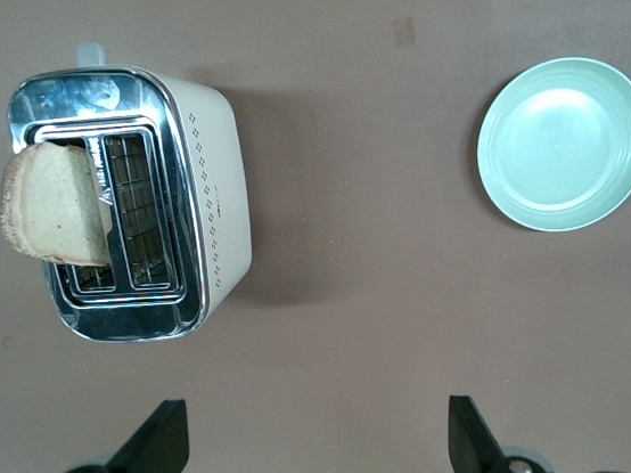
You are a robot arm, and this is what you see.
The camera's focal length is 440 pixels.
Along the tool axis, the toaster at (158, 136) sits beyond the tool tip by 21.8 centimeters.
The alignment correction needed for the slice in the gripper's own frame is 23.6 centimeters left and 7.0 centimeters up.
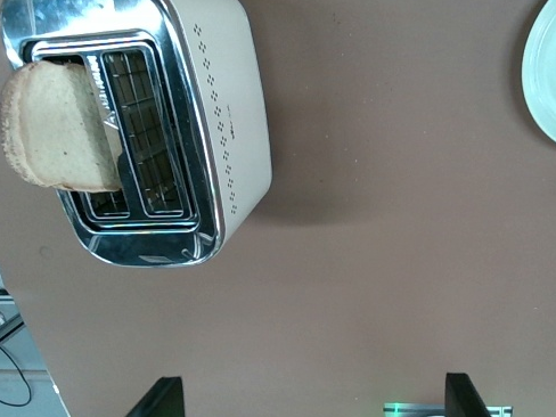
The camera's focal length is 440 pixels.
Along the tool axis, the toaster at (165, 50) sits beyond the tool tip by 18.5 centimeters.
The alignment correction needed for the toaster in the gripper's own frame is 12.7 centimeters left and 17.4 centimeters up.
